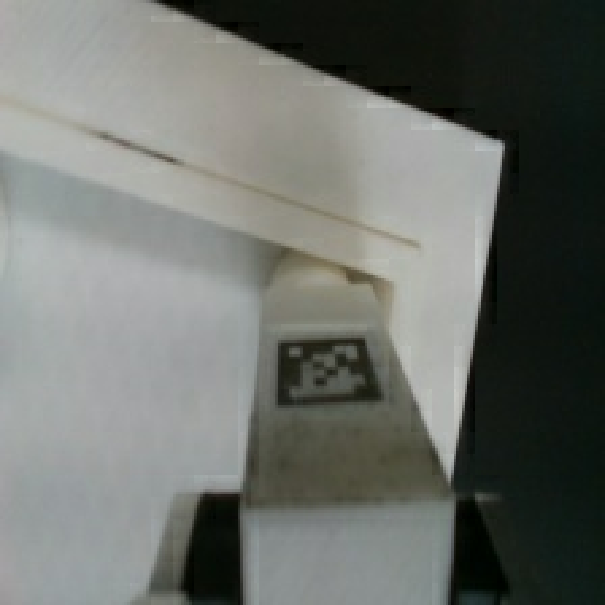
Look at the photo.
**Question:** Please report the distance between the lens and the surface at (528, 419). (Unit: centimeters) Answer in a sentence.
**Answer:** The z-distance from the camera to the surface at (528, 419) is 16.7 cm.

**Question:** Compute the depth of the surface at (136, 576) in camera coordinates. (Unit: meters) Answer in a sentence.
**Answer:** The z-distance from the camera to the surface at (136, 576) is 0.159 m.

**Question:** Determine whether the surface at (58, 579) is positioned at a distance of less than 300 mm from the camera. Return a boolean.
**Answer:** true

